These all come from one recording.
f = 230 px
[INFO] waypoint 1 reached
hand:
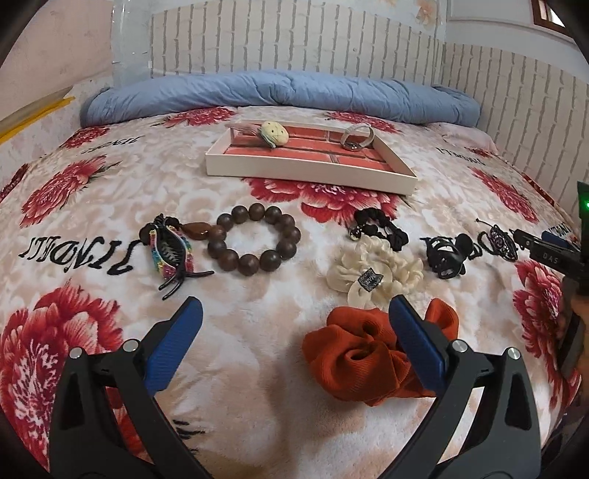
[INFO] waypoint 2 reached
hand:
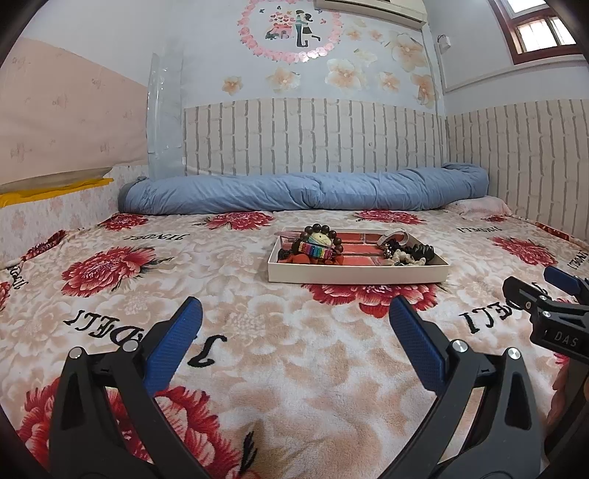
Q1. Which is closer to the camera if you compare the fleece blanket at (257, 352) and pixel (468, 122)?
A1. fleece blanket at (257, 352)

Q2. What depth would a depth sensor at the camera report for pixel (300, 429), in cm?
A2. 12.7

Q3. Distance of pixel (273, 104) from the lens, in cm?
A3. 122.1

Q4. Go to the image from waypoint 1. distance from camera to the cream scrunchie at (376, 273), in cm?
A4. 18.3

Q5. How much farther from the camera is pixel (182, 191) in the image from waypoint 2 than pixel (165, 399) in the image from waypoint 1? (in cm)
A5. 82.6

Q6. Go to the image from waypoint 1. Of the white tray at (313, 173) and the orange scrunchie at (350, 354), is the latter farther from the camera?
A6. No

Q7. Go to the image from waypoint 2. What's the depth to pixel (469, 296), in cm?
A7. 29.3

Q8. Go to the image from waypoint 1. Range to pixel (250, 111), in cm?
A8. 69.6

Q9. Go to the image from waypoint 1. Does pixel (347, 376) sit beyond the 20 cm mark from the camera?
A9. No

